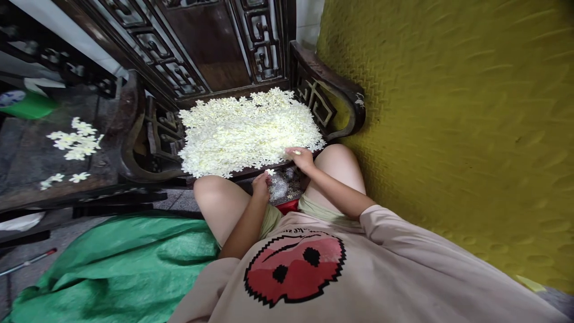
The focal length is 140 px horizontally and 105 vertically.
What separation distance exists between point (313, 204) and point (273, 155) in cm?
26.6

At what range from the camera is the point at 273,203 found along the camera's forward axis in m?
0.83

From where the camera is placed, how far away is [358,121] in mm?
370

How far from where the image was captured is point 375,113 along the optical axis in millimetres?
349

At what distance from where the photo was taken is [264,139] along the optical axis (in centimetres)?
47.9

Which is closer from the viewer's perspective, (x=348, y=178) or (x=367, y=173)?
(x=348, y=178)

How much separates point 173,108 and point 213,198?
0.56 metres

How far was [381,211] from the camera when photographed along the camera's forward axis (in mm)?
294

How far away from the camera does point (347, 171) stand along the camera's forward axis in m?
0.41

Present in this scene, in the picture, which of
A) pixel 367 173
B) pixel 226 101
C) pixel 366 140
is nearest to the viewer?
pixel 366 140

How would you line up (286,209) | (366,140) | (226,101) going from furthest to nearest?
(226,101) → (286,209) → (366,140)

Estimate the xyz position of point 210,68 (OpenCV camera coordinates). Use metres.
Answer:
(-0.264, -0.450, 0.516)

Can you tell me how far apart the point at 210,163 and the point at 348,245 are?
49.5cm

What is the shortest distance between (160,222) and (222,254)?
1.425ft

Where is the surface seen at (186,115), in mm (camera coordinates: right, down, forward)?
(-432, -278, 635)

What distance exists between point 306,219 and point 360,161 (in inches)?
12.21

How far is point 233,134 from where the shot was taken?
0.44 meters

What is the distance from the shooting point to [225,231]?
1.201 ft

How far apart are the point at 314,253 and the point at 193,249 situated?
1.563 ft

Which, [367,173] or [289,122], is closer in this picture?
[367,173]

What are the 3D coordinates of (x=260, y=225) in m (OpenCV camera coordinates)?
(-0.059, 0.222, 0.371)

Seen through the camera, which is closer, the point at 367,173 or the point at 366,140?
the point at 366,140

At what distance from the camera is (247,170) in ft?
1.79
